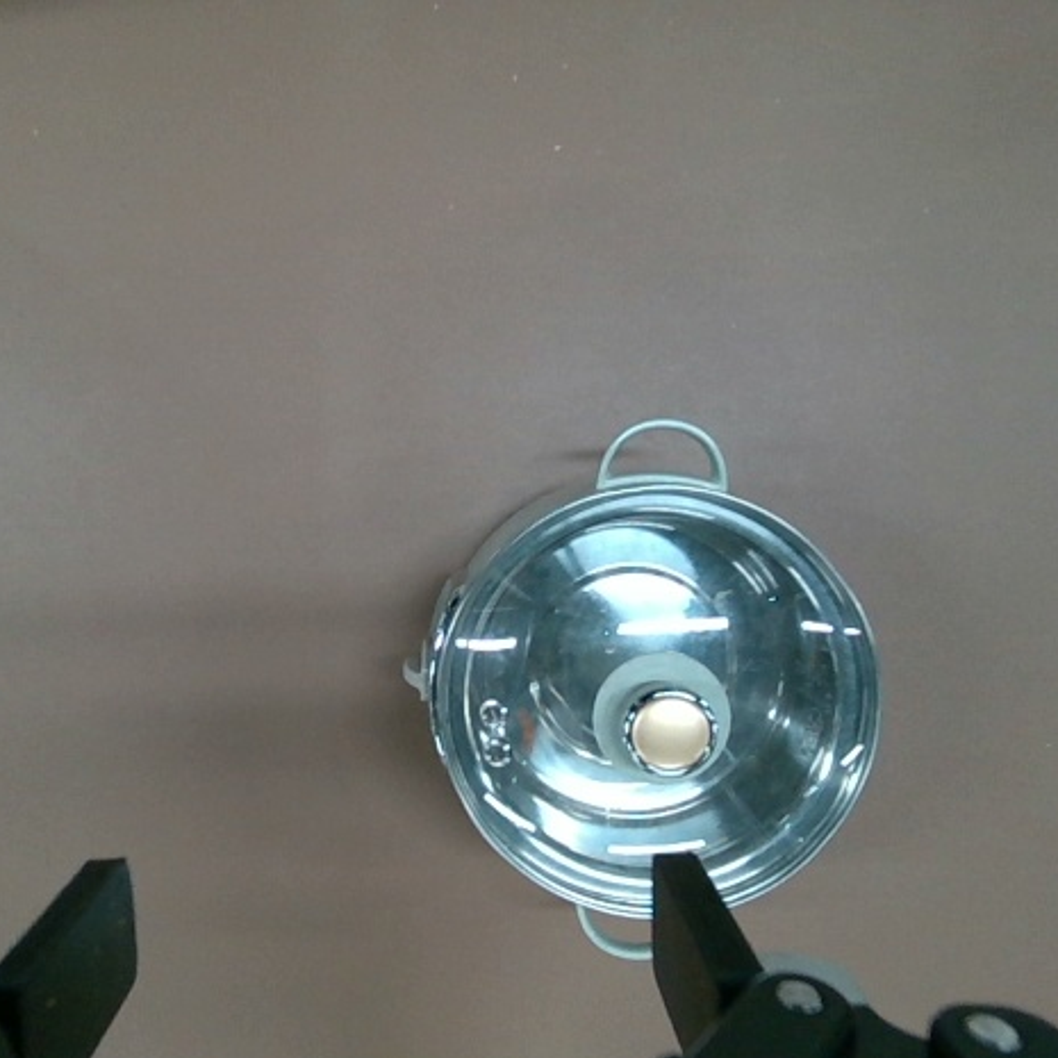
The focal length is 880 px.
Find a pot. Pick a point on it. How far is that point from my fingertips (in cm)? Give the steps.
Where the fingertips would meet: pixel (393, 870), depth ≈ 16.4 cm
Pot: pixel (656, 699), depth ≈ 43.9 cm
Ahead = object depth − fingertip depth = 43.9 − 16.4 = 27.5 cm
Right of the fingertips ≈ 11.3 cm
Down from the fingertips ≈ 1.5 cm
Distance = √(ahead² + right² + down²) = √(27.5² + 11.3² + 1.5²) = 29.8 cm
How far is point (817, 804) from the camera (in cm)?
48.9
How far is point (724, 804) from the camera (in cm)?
53.6
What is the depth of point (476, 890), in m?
0.63
